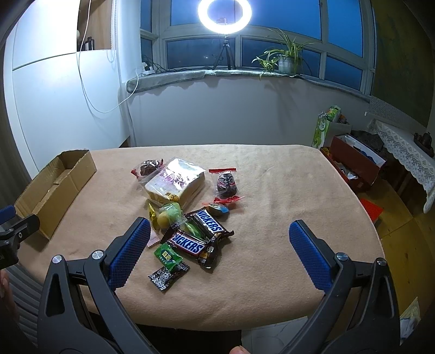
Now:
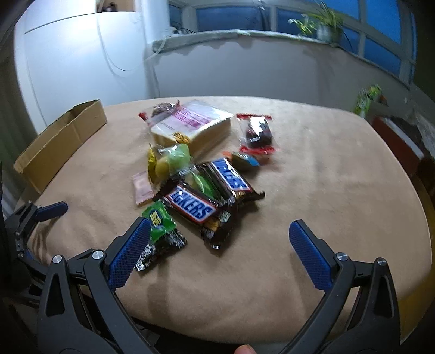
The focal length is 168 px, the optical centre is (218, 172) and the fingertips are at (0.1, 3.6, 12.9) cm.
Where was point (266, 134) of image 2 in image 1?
[232, 186]
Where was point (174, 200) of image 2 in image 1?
[176, 242]
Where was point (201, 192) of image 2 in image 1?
[193, 236]
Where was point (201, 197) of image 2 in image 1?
[194, 239]
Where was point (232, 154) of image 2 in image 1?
[209, 206]
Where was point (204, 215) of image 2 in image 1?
[198, 250]
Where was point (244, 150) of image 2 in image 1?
[217, 201]
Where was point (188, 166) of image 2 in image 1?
[181, 218]
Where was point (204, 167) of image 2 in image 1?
[191, 217]
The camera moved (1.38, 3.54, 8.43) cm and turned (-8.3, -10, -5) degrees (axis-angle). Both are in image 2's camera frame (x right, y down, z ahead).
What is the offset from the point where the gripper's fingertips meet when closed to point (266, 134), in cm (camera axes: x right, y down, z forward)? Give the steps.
Same point in image 1: (232, 186)
Lens distortion: too large to triangulate
Depth by eye ≈ 20.1 cm
Right of the camera ≈ 6.1 cm
Down from the camera ≈ -4.8 cm
From the fingertips = (right, down, depth) - fingertips = (6.1, -4.8, 20.1) - (0.1, 3.6, 12.9) = (6.0, -8.4, 7.2) cm
Would closing now pinch that exact spot? no
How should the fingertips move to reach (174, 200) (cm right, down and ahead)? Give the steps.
Same point in image 1: (176, 242)
Lens distortion: too large to triangulate
Depth by eye ≈ 14.5 cm
Right of the camera = (x - centre x) * depth / focal length = (174 - 218) * 14.5 / 168 = -3.8 cm
Down from the camera = (y - centre y) * depth / focal length = (200 - 172) * 14.5 / 168 = 2.4 cm
From the fingertips = (right, down, depth) - fingertips = (-3.8, 2.4, 14.5) - (0.1, 3.6, 12.9) = (-3.9, -1.2, 1.6) cm
Would closing now pinch that exact spot? no
